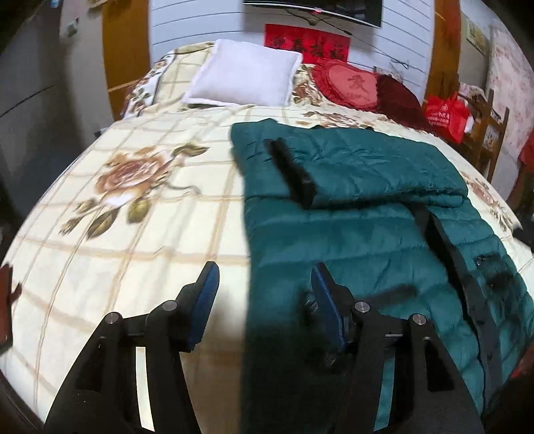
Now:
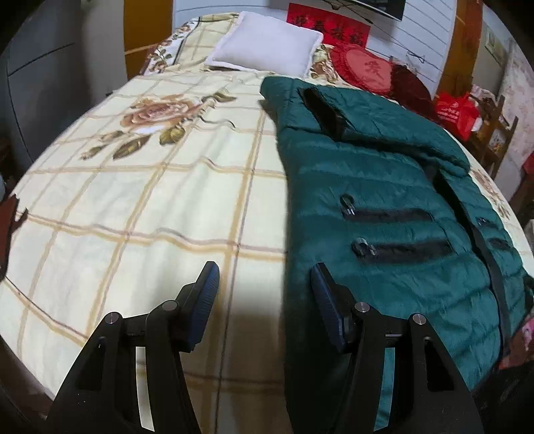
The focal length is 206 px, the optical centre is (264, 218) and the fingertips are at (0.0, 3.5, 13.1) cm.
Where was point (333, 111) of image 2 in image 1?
[300, 175]
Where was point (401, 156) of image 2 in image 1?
[386, 207]
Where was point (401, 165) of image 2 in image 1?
[384, 224]
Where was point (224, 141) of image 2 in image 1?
[187, 217]
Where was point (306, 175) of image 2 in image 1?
[266, 269]
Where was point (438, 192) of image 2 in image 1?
[429, 246]
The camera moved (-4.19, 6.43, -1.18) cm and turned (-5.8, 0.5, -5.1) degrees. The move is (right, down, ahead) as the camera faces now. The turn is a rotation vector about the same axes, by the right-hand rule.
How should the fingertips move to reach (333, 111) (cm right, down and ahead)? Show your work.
Match in image 1: (300, 175)
Lens distortion: too large to triangulate
Depth by eye ≈ 21.0 cm
Right of the camera ≈ 8.1 cm
Down from the camera ≈ -12.6 cm
Offset = (right, down, depth) - fingertips = (8.1, -12.6, 21.0) - (0.0, 3.5, 13.1) = (8.1, -16.1, 7.9) cm
Between the fingers? no
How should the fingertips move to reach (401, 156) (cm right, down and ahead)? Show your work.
Match in image 1: (386, 207)
Lens distortion: too large to triangulate
Depth by eye ≈ 23.1 cm
Right of the camera ≈ 19.1 cm
Down from the camera ≈ -8.6 cm
Offset = (right, down, depth) - fingertips = (19.1, -8.6, 23.1) - (0.0, 3.5, 13.1) = (19.1, -12.1, 10.0) cm
Between the fingers? no
